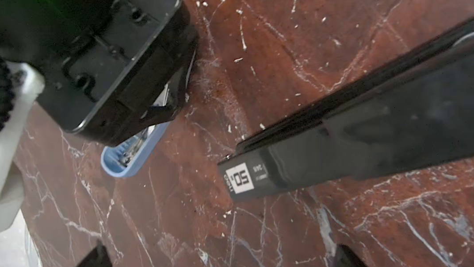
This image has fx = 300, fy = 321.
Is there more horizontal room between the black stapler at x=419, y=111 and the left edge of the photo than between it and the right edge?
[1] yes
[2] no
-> [1]
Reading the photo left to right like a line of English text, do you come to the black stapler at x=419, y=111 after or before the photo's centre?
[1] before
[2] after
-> [2]
